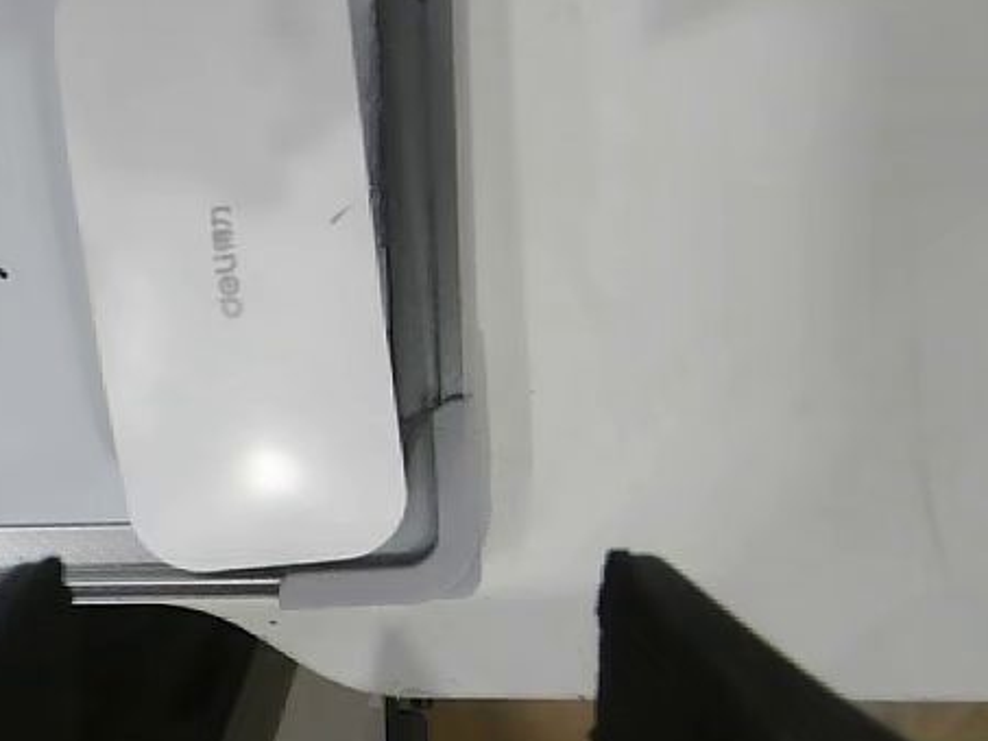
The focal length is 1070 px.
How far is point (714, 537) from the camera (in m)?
0.250
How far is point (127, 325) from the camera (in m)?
0.215
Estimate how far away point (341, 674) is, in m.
0.268
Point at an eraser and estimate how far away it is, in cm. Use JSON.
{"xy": [227, 247], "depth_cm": 21.2}
